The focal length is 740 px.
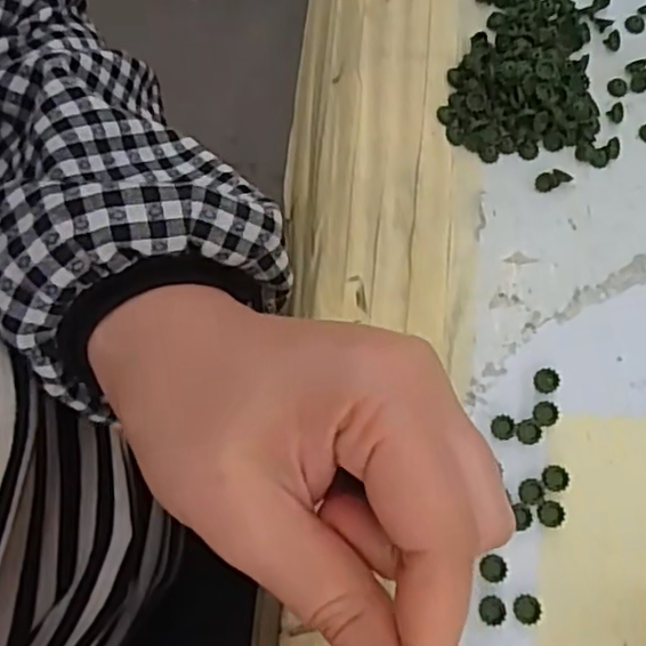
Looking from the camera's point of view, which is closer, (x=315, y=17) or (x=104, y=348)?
(x=104, y=348)

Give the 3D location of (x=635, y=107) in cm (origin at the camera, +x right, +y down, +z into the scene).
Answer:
(12.8, -8.8, 28.7)

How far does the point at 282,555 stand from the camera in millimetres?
180

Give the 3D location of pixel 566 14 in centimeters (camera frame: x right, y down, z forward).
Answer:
(10.3, -13.1, 29.4)

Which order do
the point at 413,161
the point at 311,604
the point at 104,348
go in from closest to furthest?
the point at 311,604, the point at 104,348, the point at 413,161

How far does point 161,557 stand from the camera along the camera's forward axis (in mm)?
381

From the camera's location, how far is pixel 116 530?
1.070ft

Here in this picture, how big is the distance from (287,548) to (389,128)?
0.172 meters

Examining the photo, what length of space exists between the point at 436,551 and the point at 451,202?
15.3 cm

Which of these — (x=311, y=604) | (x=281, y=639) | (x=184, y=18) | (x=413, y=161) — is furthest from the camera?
(x=184, y=18)

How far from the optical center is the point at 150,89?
0.302m

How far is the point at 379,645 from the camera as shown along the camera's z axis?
175mm

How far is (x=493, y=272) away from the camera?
0.912 ft

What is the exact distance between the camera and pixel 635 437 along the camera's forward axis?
262 mm

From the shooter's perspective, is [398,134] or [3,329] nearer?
[3,329]

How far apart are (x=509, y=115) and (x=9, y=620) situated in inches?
10.46

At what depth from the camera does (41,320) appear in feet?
0.681

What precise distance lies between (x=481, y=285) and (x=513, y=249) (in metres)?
0.020

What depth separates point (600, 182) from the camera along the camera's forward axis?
282 mm

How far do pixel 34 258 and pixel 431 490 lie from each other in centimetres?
11.8

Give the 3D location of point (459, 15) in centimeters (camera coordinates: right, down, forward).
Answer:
(5.8, -13.1, 29.8)

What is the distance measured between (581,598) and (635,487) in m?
0.042

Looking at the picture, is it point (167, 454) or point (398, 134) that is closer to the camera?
point (167, 454)
